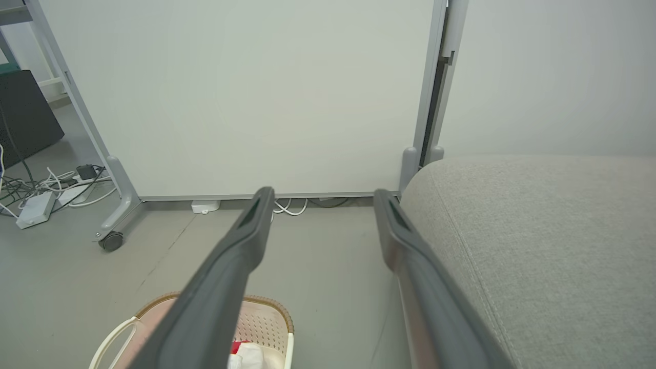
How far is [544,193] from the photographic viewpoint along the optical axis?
13.09 inches

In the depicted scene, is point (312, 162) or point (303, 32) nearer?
point (303, 32)

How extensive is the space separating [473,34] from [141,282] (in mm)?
1064

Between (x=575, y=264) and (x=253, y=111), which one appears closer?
(x=575, y=264)

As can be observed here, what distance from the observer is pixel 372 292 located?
620 mm

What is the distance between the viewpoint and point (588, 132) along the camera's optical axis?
0.68 m

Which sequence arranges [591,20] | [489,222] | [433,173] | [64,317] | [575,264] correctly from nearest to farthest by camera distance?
[575,264] < [489,222] < [433,173] < [591,20] < [64,317]

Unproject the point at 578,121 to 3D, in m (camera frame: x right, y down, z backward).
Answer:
(0.714, -0.172, -0.666)

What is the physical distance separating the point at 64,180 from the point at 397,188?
1.47 meters

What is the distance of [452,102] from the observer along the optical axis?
2.199 ft

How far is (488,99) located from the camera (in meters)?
0.66

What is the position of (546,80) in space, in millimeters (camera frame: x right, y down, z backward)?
(570, -264, -616)

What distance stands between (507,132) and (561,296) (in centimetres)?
62.9

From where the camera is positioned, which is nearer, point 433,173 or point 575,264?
point 575,264

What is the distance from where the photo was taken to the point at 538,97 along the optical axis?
64.3cm

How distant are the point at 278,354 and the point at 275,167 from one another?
50.3cm

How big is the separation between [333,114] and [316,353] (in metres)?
0.58

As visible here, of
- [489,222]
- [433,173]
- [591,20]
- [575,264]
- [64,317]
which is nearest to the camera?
[575,264]

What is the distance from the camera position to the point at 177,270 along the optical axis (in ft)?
2.28

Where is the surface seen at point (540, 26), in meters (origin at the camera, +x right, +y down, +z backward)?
(0.504, -0.365, -0.552)

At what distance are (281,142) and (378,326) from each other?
54.7 centimetres

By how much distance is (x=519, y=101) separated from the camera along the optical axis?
653 mm

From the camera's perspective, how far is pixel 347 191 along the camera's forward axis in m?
0.84
